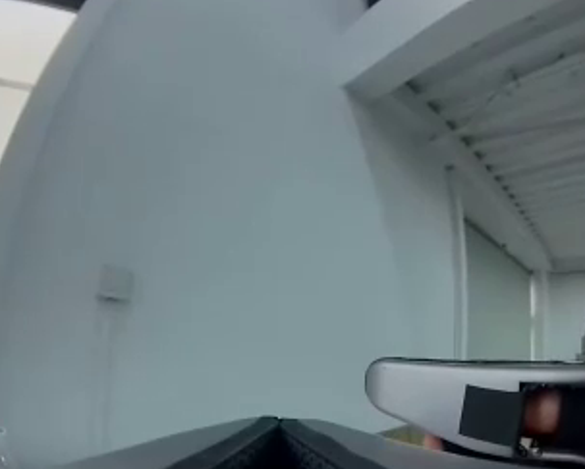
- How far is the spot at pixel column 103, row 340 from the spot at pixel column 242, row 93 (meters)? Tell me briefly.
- About 0.94 meters apart.
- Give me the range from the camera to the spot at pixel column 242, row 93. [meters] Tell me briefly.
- 1.04 meters, roughly.
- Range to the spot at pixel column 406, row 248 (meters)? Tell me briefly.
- 1.47 meters from the camera.
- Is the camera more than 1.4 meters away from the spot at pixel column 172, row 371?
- No.
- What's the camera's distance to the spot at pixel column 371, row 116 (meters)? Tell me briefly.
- Looks like 1.53 meters.
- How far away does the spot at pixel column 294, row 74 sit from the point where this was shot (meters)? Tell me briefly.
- 1.24 meters from the camera.
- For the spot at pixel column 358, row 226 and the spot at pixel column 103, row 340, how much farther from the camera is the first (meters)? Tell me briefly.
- Something like 0.65 meters.
